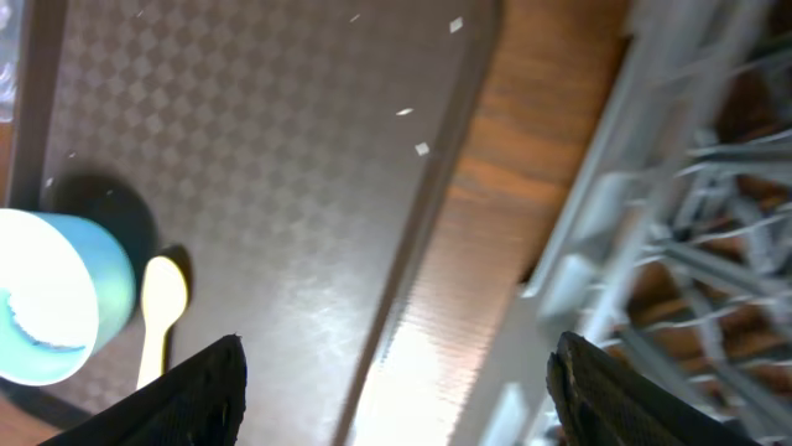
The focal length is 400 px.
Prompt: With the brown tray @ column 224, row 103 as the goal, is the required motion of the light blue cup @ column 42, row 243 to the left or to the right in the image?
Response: right

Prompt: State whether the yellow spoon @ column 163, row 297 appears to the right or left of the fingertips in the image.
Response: left

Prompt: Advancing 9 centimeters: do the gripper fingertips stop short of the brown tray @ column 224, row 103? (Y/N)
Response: Y

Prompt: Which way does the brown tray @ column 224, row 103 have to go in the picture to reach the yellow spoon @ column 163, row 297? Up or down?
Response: down

